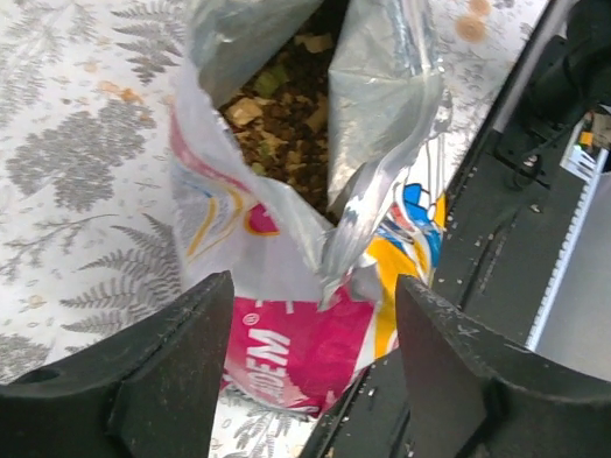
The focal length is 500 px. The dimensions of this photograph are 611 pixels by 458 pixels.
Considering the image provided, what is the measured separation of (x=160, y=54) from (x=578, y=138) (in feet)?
1.511

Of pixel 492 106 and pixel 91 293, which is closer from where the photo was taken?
pixel 91 293

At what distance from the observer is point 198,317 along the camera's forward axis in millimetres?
109

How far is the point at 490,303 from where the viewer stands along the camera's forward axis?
46.7cm

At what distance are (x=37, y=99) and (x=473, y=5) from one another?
1.604 feet

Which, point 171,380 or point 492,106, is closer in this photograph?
point 171,380

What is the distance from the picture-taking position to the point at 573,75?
46.4 centimetres

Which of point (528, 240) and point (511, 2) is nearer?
point (528, 240)

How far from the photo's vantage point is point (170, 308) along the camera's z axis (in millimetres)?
114

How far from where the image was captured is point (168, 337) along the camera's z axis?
0.095 meters

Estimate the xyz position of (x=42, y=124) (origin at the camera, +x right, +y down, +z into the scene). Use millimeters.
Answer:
(-232, -93, 446)

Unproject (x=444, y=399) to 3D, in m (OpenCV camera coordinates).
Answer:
(0.026, 0.031, 0.091)

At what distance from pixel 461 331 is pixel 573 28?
47.5cm

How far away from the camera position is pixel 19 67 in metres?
0.459

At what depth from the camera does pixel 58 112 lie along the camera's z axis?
17.80 inches

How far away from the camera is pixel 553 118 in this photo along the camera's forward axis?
0.530 metres

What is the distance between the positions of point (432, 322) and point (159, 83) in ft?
1.447

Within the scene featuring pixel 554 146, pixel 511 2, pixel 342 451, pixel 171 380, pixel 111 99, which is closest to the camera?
pixel 171 380

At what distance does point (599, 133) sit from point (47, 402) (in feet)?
2.100

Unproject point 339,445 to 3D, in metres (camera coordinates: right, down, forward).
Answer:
(0.028, 0.175, 0.405)

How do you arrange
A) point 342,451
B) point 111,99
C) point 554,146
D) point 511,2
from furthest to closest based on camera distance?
1. point 511,2
2. point 554,146
3. point 111,99
4. point 342,451

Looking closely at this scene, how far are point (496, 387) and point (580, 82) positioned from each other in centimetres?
49.1

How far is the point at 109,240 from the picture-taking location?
425 millimetres
